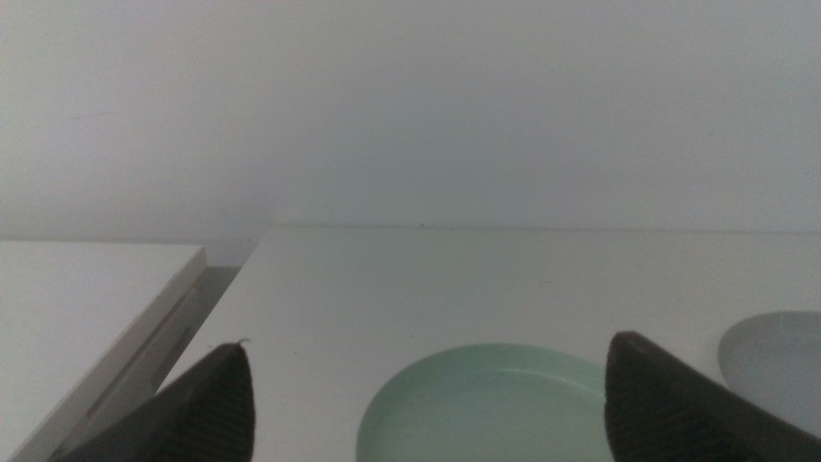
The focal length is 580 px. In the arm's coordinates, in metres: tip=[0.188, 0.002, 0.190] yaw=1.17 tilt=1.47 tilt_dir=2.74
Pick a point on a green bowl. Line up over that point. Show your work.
Green bowl: pixel (494, 404)
Where the gripper would land: below the image
Offset right in the image ≈ 0.057 m
Offset up in the image ≈ 0.199 m
Image right, in the arm's axes = (cos(yaw), sin(yaw)) = (cos(1.17), sin(1.17)) = (0.390, 0.921)
Image up, in the arm's axes = (-sin(yaw), cos(yaw)) = (-0.921, 0.390)
Move = offset right * image right + offset up * image up = 0.057 * (0.390, 0.921) + 0.199 * (-0.921, 0.390) = (-0.161, 0.130) m
Target = tip + move = (0.188, 0.002) + (-0.161, 0.130) = (0.027, 0.132) m
Distance to move = sqrt((-0.161)^2 + 0.130^2) = 0.207 m
Lined up before moving (within 0.02 m)? 0.207 >= 0.02, so no
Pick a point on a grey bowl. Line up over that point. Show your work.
Grey bowl: pixel (776, 353)
Where the gripper would land: below the image
Offset right in the image ≈ 0.272 m
Offset up in the image ≈ 0.253 m
Image right, in the arm's axes = (cos(yaw), sin(yaw)) = (cos(1.17), sin(1.17)) = (0.390, 0.921)
Image up, in the arm's axes = (-sin(yaw), cos(yaw)) = (-0.921, 0.390)
Move = offset right * image right + offset up * image up = 0.272 * (0.390, 0.921) + 0.253 * (-0.921, 0.390) = (-0.127, 0.349) m
Target = tip + move = (0.188, 0.002) + (-0.127, 0.349) = (0.061, 0.351) m
Distance to move = sqrt((-0.127)^2 + 0.349^2) = 0.371 m
Lined up before moving (within 0.02 m)? 0.371 >= 0.02, so no
